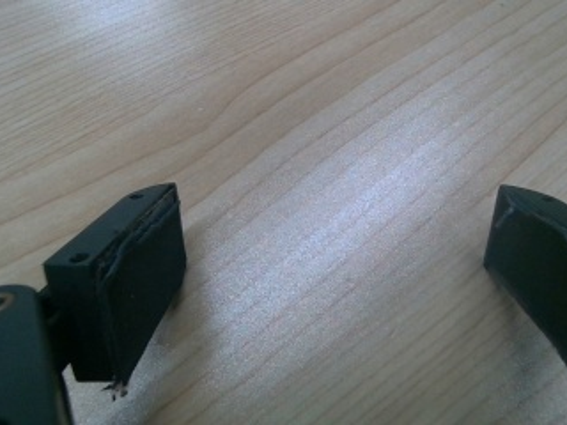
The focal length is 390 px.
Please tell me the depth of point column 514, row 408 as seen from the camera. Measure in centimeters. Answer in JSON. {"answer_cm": 8.7}
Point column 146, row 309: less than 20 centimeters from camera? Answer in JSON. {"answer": true}
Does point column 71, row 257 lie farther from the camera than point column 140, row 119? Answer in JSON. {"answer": false}
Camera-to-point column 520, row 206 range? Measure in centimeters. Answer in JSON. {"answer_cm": 7.1}
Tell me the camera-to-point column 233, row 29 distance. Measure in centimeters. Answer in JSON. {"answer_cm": 14.2}
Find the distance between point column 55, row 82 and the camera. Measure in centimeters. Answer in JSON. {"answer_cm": 13.4}
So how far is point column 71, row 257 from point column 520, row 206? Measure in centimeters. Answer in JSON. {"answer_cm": 8.1}
